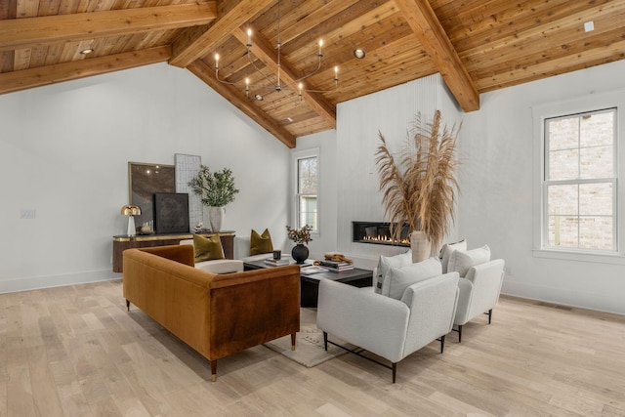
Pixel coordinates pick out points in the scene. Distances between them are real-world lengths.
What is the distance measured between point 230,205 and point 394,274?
17.0 ft

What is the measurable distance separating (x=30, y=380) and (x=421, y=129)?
4976mm

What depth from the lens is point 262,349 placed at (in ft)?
9.84

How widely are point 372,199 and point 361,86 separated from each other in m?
1.85

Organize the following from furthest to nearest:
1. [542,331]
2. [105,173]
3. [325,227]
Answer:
[325,227], [105,173], [542,331]

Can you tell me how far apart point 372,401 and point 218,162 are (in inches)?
224

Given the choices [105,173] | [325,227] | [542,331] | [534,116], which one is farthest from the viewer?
[325,227]

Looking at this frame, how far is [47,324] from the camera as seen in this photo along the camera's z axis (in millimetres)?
3566

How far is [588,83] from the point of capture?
424 cm

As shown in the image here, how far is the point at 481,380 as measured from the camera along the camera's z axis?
249cm

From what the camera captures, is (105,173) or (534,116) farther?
(105,173)

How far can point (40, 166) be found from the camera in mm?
5094

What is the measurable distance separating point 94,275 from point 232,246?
2224 mm

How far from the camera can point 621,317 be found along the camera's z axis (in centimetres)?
388

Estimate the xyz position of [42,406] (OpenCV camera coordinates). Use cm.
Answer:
(-163, 120, 213)

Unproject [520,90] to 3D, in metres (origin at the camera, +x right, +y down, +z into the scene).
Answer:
(2.81, -1.59, 4.76)

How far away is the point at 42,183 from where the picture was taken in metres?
5.12

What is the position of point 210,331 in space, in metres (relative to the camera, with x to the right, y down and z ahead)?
(-0.69, 0.83, 2.38)

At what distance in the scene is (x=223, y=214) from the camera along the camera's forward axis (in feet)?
21.3

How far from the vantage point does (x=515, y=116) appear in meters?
4.81

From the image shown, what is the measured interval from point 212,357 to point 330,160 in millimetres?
5317

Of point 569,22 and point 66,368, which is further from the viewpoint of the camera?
point 569,22
